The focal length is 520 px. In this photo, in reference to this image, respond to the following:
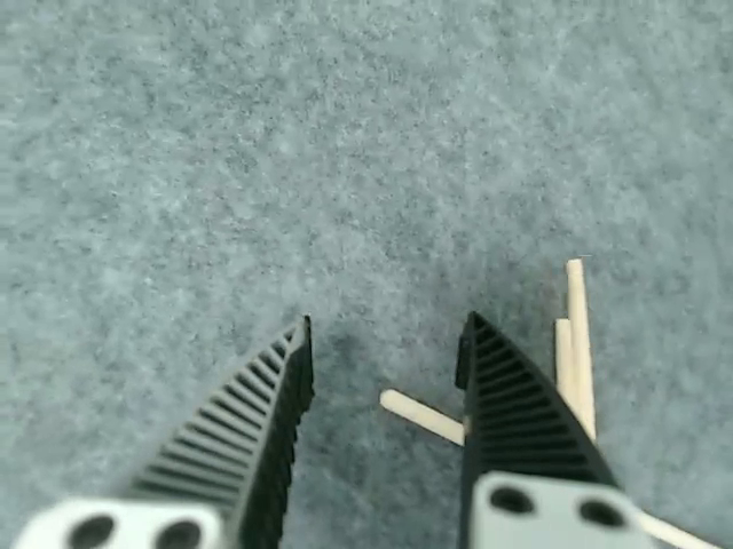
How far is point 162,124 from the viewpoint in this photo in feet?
0.470

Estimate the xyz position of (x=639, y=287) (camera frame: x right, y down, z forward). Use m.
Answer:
(0.092, 0.004, 0.174)

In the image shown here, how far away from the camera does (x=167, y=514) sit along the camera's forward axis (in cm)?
7.1

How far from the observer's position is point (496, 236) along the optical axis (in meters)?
0.163

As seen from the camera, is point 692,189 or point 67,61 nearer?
point 67,61

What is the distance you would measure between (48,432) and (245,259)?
6.5 centimetres

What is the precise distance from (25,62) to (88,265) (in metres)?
0.057

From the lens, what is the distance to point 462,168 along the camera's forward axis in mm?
162

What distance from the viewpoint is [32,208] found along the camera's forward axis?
13.4cm

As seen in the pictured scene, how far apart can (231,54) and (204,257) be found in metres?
0.060

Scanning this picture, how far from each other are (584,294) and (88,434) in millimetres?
151

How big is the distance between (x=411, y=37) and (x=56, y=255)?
12.1 centimetres

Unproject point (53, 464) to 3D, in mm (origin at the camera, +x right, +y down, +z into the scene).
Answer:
(-78, 47, 130)

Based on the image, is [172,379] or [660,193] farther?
[660,193]

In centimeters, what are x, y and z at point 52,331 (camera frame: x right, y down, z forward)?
(-8.0, 1.4, 13.2)

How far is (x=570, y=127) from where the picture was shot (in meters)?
0.173

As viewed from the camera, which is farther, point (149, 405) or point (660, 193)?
point (660, 193)

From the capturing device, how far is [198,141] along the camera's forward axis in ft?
0.476

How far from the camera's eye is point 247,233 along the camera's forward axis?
146 mm

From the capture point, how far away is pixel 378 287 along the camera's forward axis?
0.153 meters

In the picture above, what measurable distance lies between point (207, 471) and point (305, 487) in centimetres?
6.6
